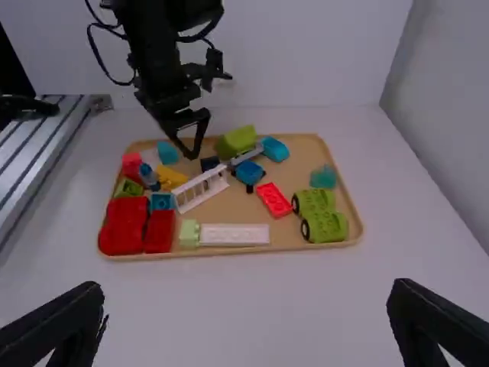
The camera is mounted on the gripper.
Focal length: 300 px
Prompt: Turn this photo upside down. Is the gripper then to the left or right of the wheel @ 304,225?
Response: Right

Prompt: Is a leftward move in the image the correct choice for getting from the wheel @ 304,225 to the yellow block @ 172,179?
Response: Yes

